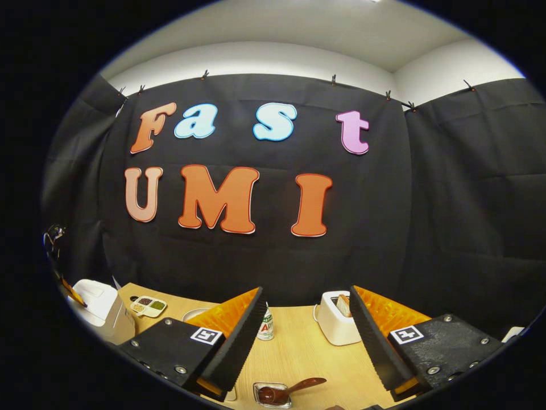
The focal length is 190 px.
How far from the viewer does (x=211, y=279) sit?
78.5 centimetres

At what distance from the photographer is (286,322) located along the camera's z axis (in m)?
0.585

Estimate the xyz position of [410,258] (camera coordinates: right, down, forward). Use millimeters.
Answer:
(728, 336, 734)

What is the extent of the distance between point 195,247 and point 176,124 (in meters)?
0.709

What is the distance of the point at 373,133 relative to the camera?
80.7 centimetres

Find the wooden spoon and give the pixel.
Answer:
[300, 386]

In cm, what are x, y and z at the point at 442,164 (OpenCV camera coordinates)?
(87.6, -26.2, 62.4)

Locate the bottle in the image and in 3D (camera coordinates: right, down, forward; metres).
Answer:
(265,328), at (-0.046, 0.442, 0.453)

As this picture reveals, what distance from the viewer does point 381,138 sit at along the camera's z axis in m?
0.809

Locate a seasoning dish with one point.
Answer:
(149, 306)

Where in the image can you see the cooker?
(98, 299)

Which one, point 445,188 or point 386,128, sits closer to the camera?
point 445,188

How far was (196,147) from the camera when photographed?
0.776m

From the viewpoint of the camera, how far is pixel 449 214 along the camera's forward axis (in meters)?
0.563

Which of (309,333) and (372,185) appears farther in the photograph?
(372,185)

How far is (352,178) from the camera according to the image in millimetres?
797

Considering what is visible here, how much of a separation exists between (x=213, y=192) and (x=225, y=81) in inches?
28.62

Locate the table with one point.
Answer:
(300,353)

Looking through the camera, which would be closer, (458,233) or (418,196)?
(458,233)

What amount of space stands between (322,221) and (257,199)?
0.311 metres

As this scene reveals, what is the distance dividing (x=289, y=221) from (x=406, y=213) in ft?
2.164

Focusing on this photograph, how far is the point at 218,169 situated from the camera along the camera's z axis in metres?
0.777

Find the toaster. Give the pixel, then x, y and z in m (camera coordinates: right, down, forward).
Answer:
[335, 319], at (0.165, 0.386, 0.415)
